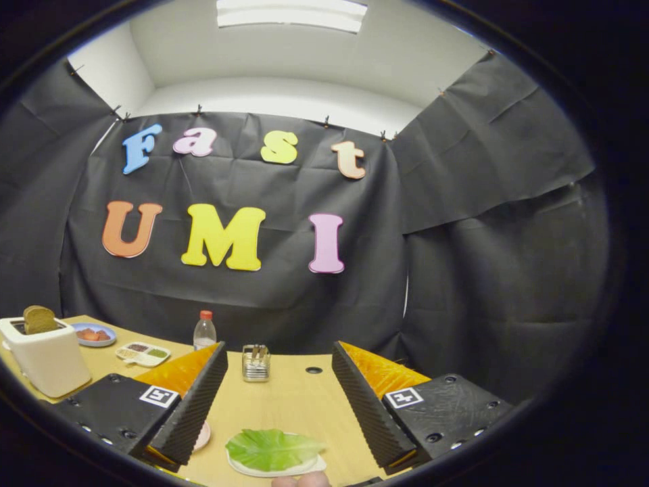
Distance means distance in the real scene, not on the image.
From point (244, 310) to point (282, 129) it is 1116 mm.
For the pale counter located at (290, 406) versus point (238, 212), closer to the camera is the pale counter located at (290, 406).
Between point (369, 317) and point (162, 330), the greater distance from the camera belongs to point (369, 317).
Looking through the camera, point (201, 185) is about 882 mm away.
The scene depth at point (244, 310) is 843 mm.
